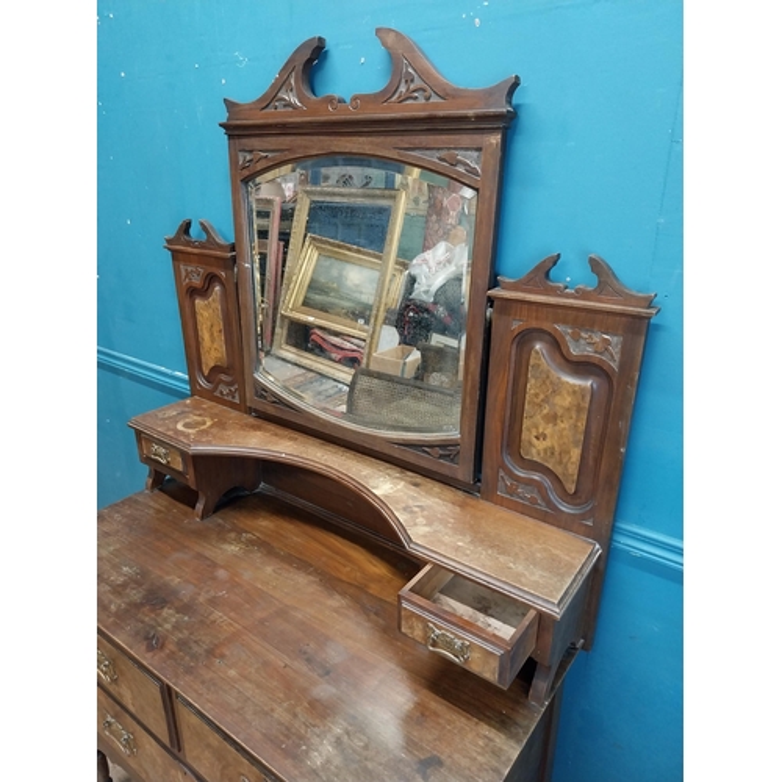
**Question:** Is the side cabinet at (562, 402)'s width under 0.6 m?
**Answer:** yes

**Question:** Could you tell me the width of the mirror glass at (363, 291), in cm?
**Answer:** around 47.6 cm

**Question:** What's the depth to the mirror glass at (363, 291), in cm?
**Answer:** around 156.0 cm

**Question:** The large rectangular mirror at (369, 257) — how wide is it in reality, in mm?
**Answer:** around 542 mm

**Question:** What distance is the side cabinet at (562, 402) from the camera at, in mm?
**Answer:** around 1368 mm

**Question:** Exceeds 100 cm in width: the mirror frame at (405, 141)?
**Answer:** no

